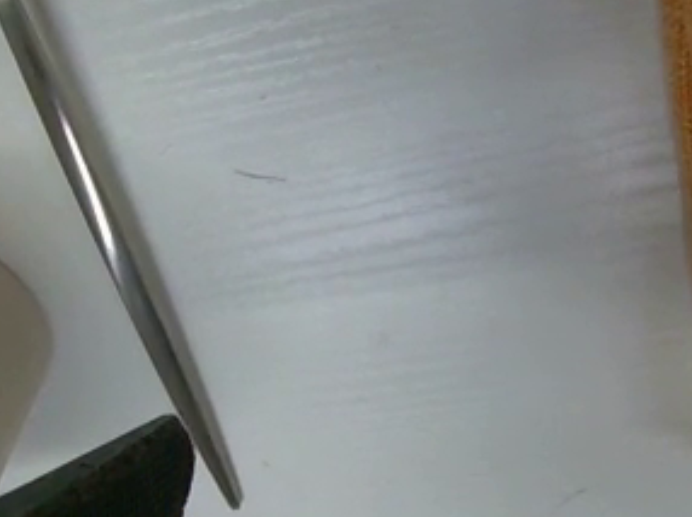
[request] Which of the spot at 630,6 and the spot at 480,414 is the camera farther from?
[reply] The spot at 480,414.
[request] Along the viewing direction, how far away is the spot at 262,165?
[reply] 229 mm.
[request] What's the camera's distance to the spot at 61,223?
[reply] 245 mm.
